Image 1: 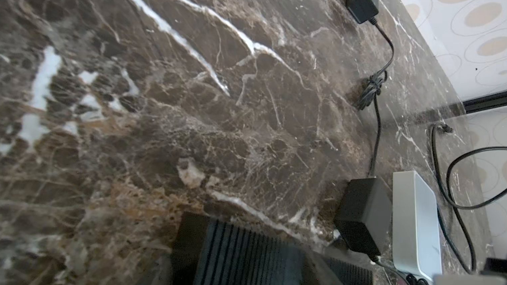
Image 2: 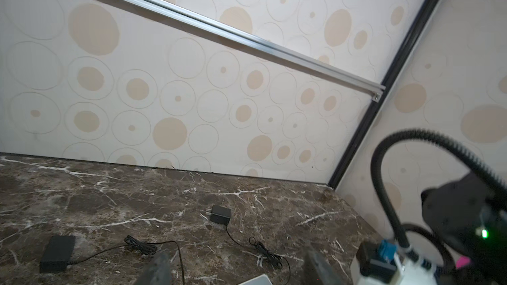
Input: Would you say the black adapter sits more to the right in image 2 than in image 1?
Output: No.
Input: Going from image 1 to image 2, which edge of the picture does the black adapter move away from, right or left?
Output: Right.
